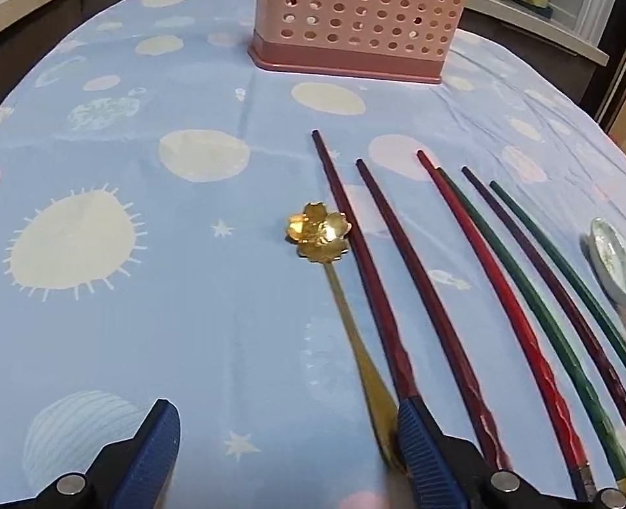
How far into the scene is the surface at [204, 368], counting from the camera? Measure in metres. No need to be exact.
0.13 m.
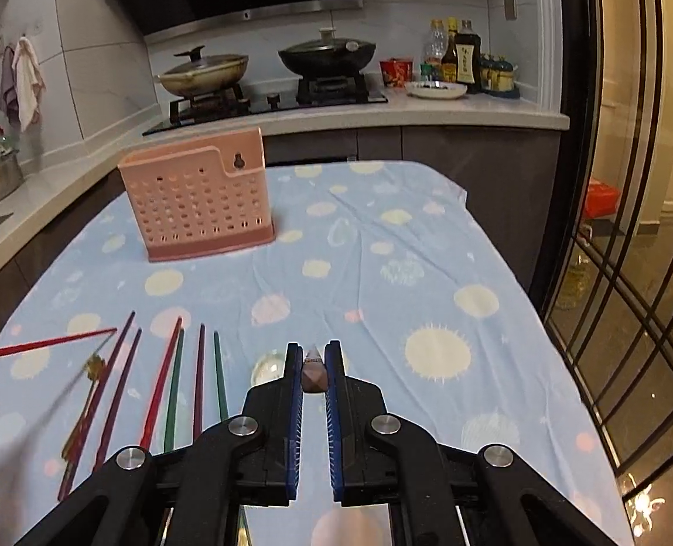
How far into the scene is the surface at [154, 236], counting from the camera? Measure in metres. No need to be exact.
0.44 m.
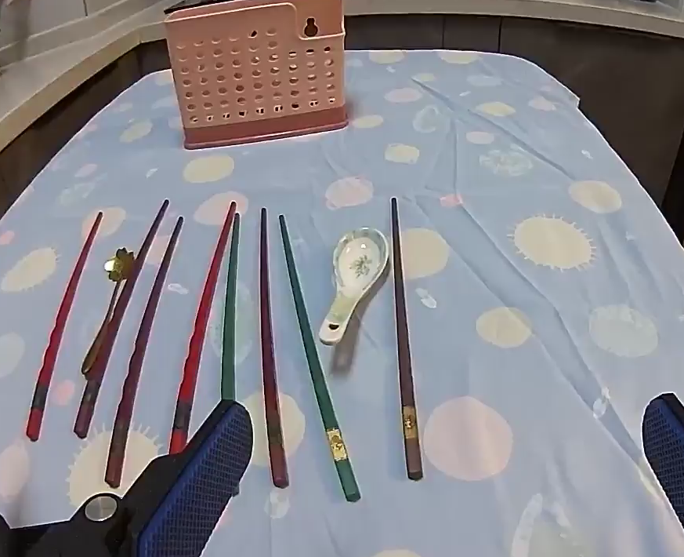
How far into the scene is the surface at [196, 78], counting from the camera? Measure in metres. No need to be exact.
0.45 m.
